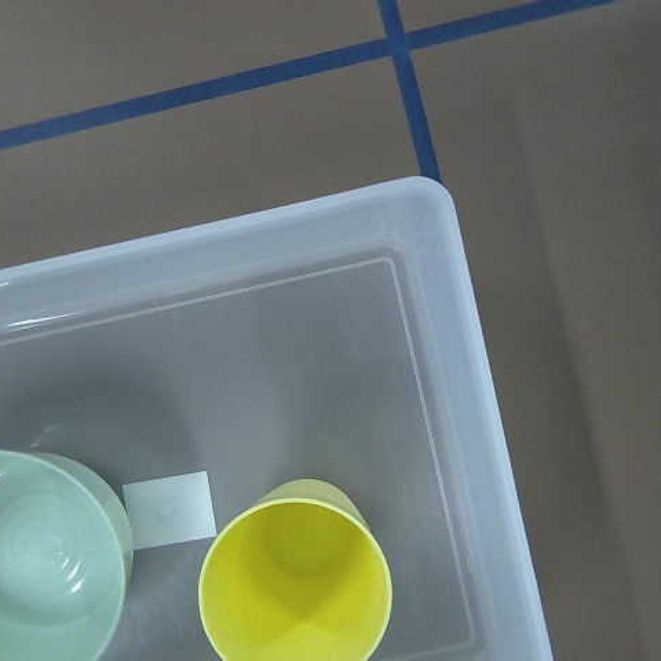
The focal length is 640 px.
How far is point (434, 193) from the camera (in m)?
0.24
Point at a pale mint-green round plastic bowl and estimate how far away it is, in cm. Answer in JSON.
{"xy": [8, 550], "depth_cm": 33.3}
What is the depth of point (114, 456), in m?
0.34
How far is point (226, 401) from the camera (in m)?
0.34
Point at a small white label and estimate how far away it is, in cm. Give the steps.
Location: (170, 506)
Opposite edges: (131, 517), (211, 503)
Span in the image = sqrt((211 - 131)**2 + (517 - 503)**2) = 81 px
Real span ~ 4.3 cm
Depth = focal length * real span / span in the image = 640 * 4.3 / 81 = 34.0 cm
